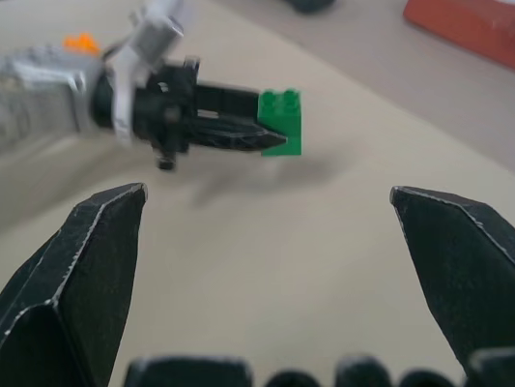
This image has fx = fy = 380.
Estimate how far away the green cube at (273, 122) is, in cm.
28.7
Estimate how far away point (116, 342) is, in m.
0.07
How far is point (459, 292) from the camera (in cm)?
7.4
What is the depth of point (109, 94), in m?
0.26
